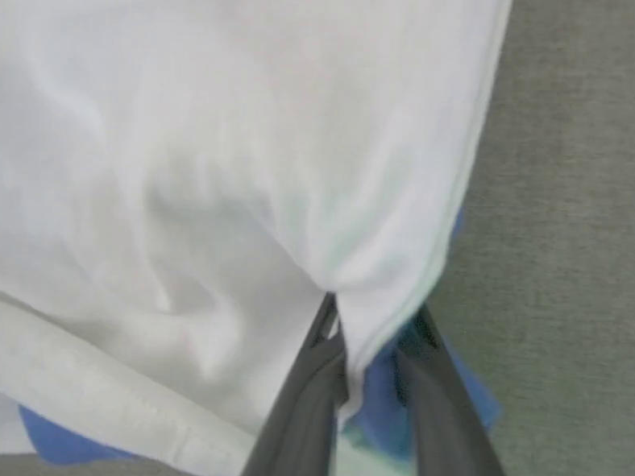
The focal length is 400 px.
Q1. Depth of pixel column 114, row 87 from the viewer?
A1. roughly 16.9 centimetres

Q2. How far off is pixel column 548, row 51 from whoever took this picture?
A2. roughly 12.5 centimetres

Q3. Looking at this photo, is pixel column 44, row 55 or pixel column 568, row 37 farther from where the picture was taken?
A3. pixel column 44, row 55

